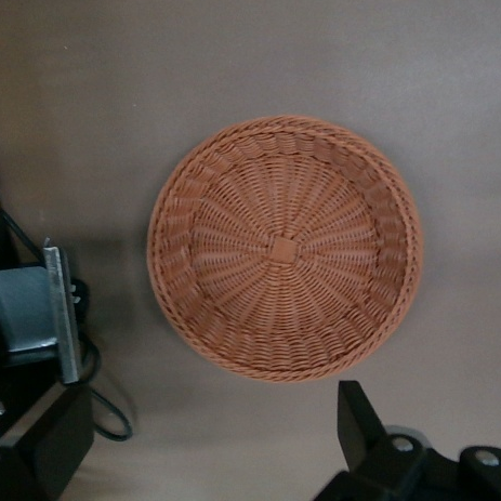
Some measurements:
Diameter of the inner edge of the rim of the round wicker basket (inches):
10.8 inches
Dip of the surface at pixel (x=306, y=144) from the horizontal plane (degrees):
63°
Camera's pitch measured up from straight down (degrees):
14°
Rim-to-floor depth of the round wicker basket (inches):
1.8 inches
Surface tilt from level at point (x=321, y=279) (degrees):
2°
